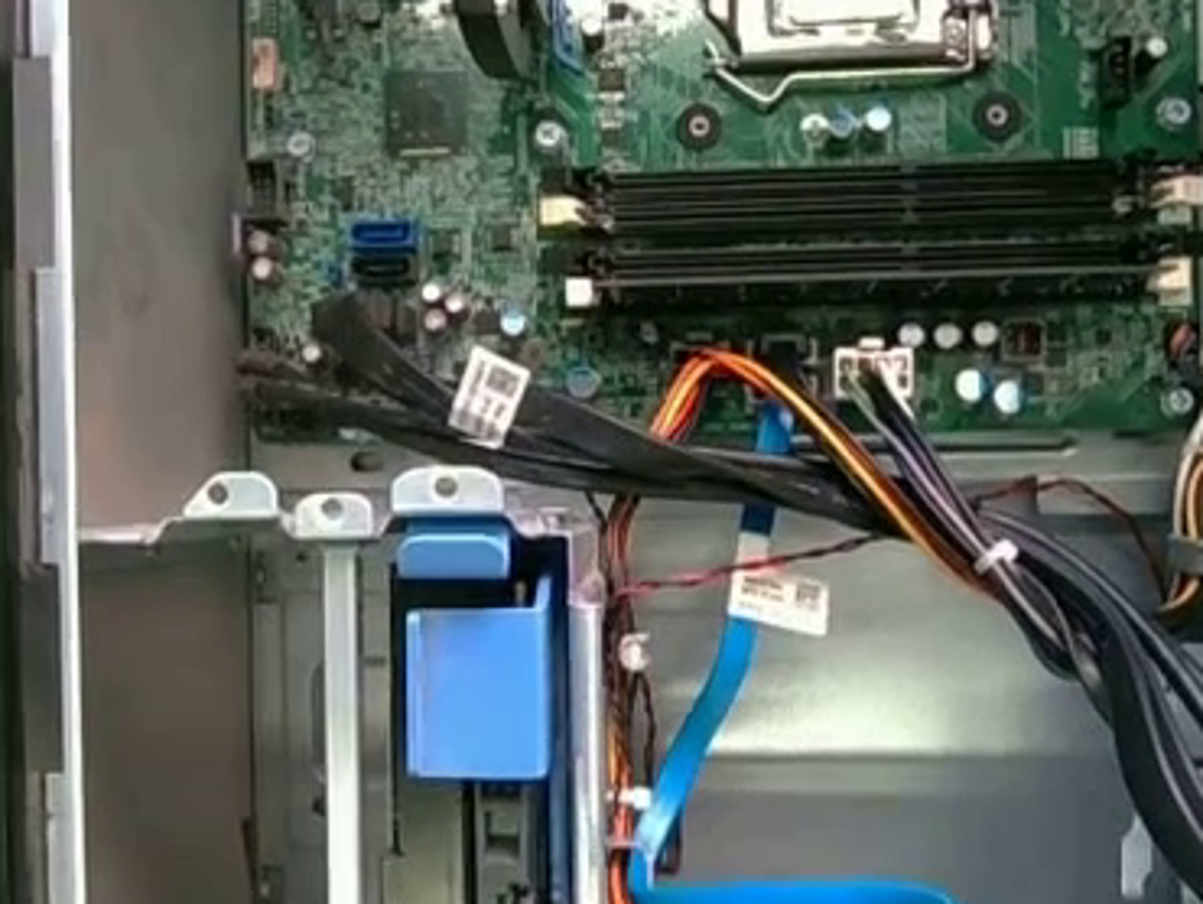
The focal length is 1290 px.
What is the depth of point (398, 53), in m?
0.338
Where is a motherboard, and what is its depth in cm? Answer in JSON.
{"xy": [778, 40], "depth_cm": 32.5}
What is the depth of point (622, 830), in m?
0.271
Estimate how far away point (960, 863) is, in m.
0.345
